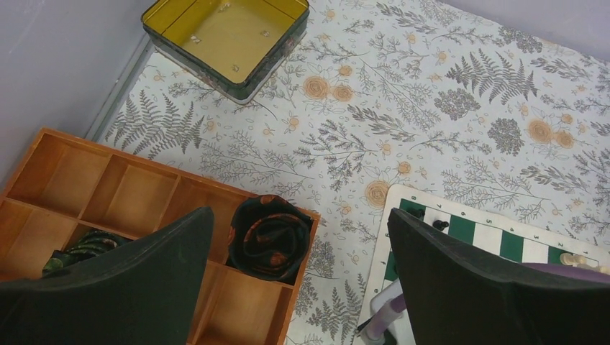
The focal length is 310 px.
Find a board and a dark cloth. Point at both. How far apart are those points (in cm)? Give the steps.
Board: at (509, 238), depth ≈ 42.8 cm
Dark cloth: at (270, 226), depth ≈ 34.8 cm
Offset across the image ≈ 32.6 cm
Depth offset = 42.8 − 34.8 = 8.0 cm
Straight-line distance = √(offset across the image² + depth offset²) = √(32.6² + 8.0²) = 33.6 cm
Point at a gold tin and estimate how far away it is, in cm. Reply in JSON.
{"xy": [229, 39], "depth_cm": 46.9}
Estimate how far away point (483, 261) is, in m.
0.083
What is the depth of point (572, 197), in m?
0.457
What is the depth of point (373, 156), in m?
0.442
